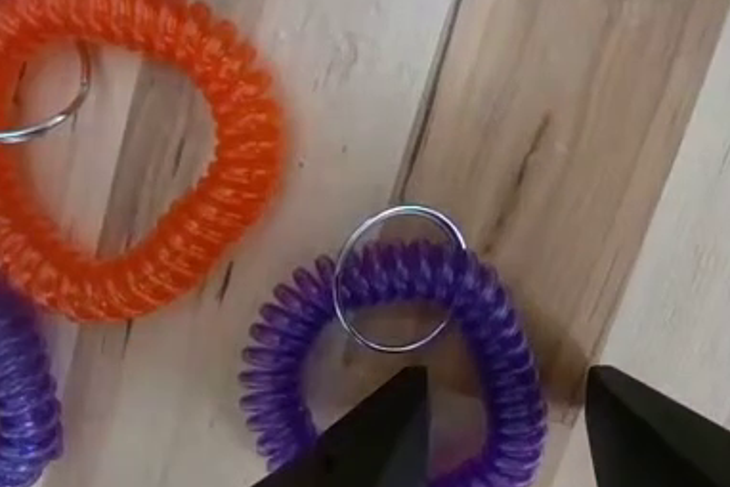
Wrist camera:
| sideways offset of the orange keychain at <85, 2> from fingertips | 0.064 metres to the left |
| end effector aim correction toward the purple spring keychain at <402, 272> | 0.019 metres to the left; 0.023 metres up |
| wrist image vertical delta from the tool axis to the orange keychain at <85, 2> | 0.062 metres up |
